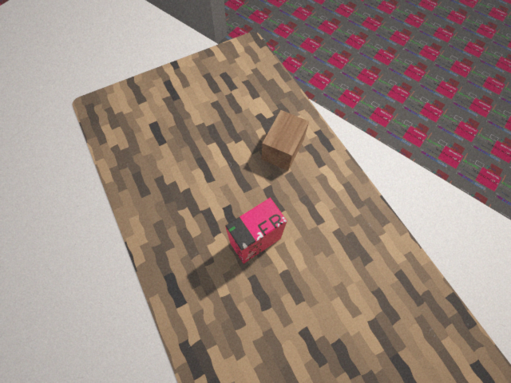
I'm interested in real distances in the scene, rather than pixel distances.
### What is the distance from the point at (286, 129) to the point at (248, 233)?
119 mm.

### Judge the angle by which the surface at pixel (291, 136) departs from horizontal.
0 degrees.

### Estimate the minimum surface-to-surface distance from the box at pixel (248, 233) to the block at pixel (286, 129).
57 mm.

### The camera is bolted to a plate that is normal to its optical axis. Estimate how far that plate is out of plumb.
67 degrees.

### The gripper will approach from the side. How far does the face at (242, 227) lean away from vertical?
90 degrees.

